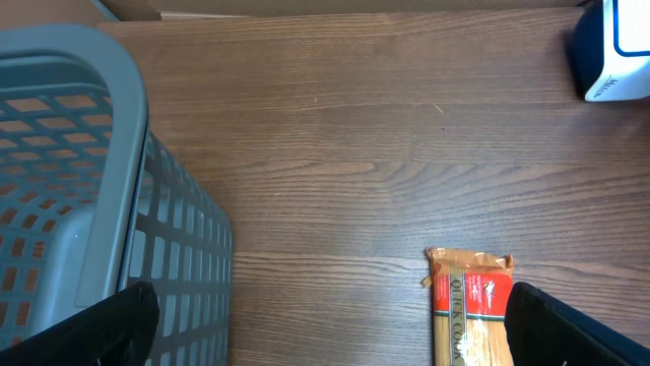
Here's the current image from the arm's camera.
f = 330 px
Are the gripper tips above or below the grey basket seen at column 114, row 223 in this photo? below
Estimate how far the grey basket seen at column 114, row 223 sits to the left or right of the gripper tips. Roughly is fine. 4 in left
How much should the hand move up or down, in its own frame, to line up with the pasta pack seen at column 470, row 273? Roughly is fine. 7 in down
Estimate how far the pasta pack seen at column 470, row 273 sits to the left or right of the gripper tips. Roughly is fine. 6 in right
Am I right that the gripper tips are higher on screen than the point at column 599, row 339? yes
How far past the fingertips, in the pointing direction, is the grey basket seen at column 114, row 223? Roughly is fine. around 2 in
